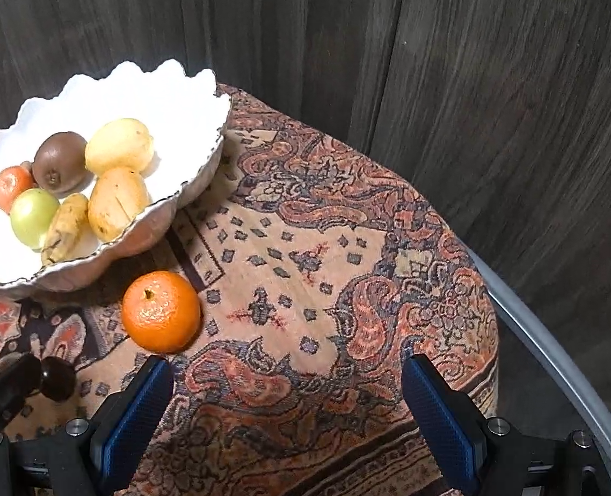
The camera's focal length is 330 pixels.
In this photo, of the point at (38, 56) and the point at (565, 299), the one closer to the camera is the point at (565, 299).
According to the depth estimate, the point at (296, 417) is 16.4 centimeters from the camera.
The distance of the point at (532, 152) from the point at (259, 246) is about 22.3 centimeters.
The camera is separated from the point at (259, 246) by 22.2 centimeters.
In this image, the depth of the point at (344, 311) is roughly 20.5 centimeters.
